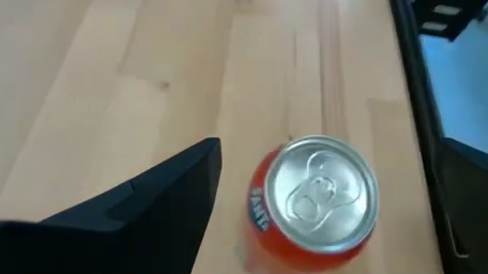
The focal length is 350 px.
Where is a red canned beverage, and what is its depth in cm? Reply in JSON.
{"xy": [309, 217], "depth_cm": 15.0}
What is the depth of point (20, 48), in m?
0.305
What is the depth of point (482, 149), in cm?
134.7
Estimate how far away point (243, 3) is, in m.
0.388
